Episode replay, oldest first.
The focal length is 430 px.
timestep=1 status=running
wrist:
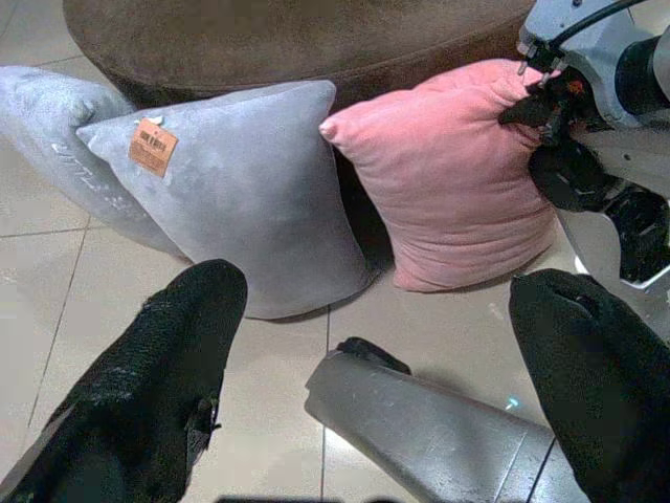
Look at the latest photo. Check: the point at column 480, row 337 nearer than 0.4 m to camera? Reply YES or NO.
NO

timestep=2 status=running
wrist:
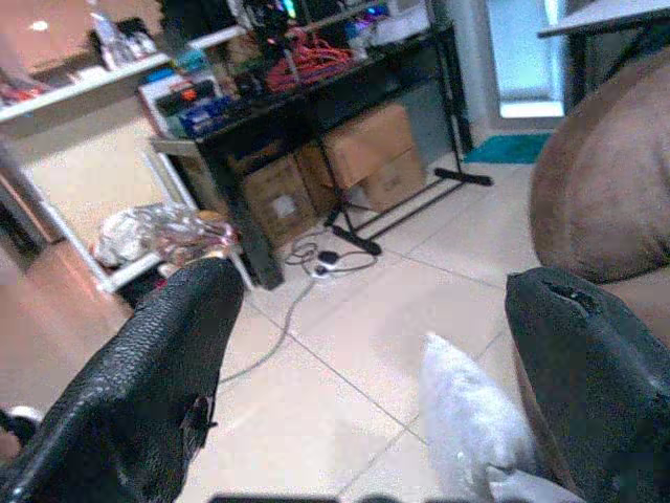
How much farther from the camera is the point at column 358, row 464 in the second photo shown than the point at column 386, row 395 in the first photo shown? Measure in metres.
0.735 m

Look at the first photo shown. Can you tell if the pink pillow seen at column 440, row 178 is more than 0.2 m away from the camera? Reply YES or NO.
YES

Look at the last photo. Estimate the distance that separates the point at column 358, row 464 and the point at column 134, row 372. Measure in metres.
~1.077 m

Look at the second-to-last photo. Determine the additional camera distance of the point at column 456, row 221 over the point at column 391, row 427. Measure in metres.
~0.248 m

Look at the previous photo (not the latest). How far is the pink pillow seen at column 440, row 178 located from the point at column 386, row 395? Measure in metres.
~0.249 m

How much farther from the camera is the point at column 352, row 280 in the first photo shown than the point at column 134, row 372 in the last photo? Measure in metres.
0.623 m

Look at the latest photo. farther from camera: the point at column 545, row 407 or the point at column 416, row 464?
the point at column 416, row 464

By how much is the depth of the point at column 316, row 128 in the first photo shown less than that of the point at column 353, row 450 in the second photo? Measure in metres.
0.616 m

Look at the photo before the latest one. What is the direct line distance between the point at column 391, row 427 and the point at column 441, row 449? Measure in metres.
~0.043 m

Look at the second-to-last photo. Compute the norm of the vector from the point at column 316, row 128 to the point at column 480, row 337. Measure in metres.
~0.431 m

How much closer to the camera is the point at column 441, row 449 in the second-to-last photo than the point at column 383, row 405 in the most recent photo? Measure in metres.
0.908 m

